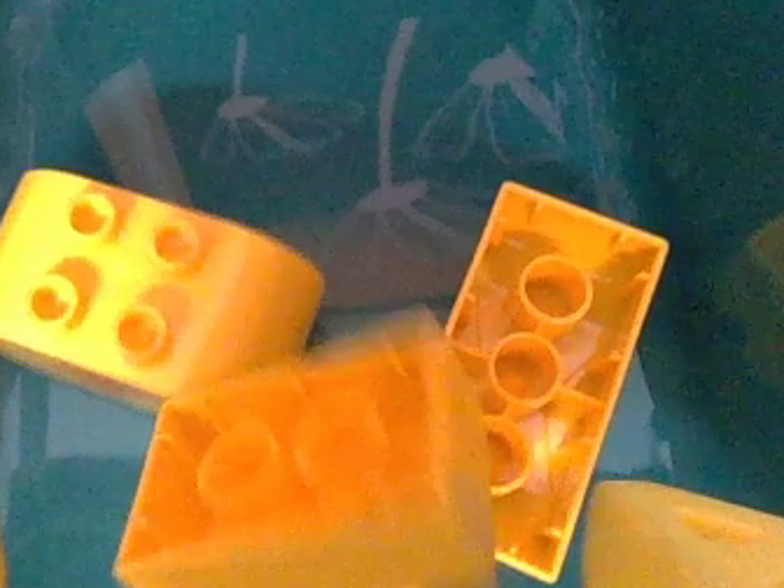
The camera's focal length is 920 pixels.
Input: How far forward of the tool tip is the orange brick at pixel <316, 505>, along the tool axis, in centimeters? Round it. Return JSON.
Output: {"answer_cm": 2}
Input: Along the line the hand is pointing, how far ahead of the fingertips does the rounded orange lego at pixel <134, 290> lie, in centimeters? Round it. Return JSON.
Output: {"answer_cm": 6}
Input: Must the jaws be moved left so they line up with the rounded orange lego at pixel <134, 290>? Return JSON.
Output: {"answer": true}
